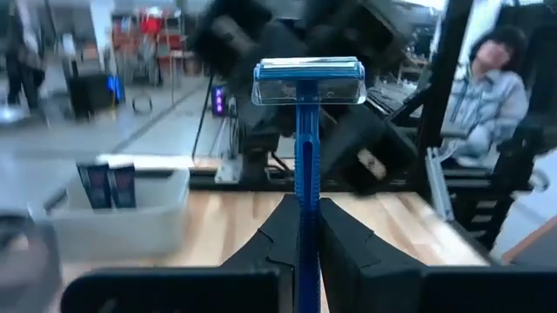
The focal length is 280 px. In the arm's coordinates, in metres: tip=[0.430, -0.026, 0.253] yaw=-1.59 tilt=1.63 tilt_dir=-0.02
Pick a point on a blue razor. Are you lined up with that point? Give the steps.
Blue razor: pixel (306, 130)
Where the gripper would land if it went straight down: (307, 208)
Gap right in the picture ≈ -0.003 m
Gap up in the picture ≈ -0.002 m
Picture right, in the arm's axes = (cos(yaw), sin(yaw)) = (cos(-1.59), sin(-1.59)) = (-0.019, -1.000)
Picture up, in the arm's axes = (-sin(yaw), cos(yaw)) = (1.000, -0.019)
Move = gap right × picture right + gap up × picture up = -0.003 × (-0.019, -1.000) + (-0.002) × (1.000, -0.019) = (-0.002, 0.003) m
New position = tip + move = (0.430, -0.026) + (-0.002, 0.003) = (0.428, -0.023) m
Distance to move = √((-0.002)² + 0.003²) = 0.004 m
Lined up (within 0.02 m)? 0.004 < 0.02, so yes
